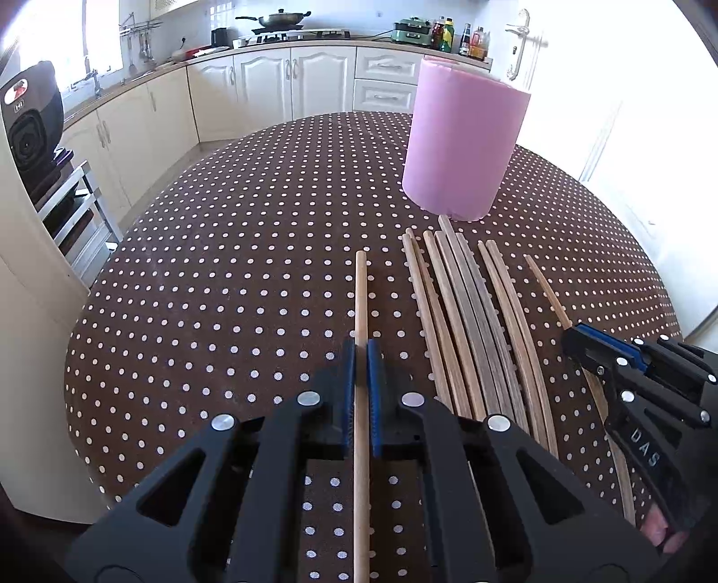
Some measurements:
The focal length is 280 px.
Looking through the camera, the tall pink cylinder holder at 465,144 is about 0.154 m away.
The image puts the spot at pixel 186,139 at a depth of 1.490 m.
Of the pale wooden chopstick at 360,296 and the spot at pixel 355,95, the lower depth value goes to the pale wooden chopstick at 360,296.
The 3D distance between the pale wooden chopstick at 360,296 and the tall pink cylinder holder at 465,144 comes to 0.116 m.
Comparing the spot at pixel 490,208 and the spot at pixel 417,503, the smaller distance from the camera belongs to the spot at pixel 417,503.
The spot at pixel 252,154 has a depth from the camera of 0.250 m.
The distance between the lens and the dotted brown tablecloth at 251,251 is 0.167 m.
